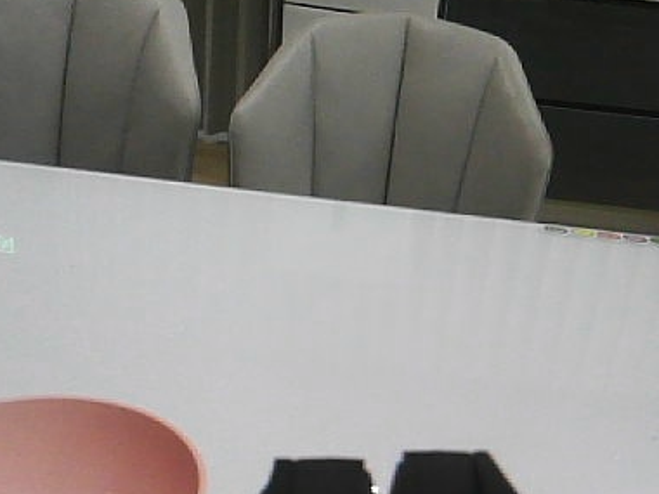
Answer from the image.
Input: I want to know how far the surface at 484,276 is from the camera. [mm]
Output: 754 mm.
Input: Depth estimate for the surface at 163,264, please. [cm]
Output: 70.8 cm.
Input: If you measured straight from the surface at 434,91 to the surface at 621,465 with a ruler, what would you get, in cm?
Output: 92.2 cm.
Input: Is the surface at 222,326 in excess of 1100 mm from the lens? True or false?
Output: False.
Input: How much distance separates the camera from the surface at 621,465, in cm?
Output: 49.0 cm.
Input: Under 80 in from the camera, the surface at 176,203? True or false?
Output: True.
